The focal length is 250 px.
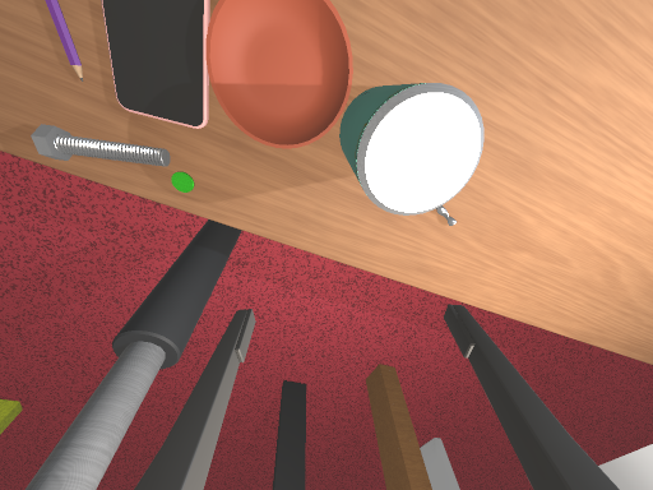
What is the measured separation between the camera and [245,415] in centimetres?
176.7

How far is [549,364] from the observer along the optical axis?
1.634m

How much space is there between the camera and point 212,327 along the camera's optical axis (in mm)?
1269

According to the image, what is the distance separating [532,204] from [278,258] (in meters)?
0.904

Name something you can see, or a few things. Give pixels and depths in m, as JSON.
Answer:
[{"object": "bolt", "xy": [66, 146], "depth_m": 0.208}, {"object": "bowl", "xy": [279, 68], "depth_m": 0.201}, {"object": "coin", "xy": [183, 181], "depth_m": 0.247}, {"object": "can", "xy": [412, 144], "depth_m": 0.137}, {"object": "phone", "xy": [160, 58], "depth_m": 0.190}]

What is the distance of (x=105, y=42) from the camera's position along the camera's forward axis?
190 mm

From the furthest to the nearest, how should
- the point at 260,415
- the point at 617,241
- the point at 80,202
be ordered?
the point at 260,415 > the point at 80,202 > the point at 617,241

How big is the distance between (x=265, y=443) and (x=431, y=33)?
2.635 m

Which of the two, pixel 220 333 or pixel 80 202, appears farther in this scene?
pixel 220 333

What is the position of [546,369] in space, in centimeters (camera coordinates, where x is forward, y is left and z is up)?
(166.6, -148.6, -84.0)

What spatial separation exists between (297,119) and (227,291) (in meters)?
1.076

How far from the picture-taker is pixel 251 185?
25.5cm

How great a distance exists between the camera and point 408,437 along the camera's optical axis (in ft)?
3.995

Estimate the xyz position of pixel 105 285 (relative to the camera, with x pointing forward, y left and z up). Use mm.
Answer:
(1089, 977, -177)

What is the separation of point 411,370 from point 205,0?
1827 mm

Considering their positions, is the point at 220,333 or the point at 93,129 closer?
the point at 93,129

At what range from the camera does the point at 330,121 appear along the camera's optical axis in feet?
0.691

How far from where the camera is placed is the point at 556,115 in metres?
0.236
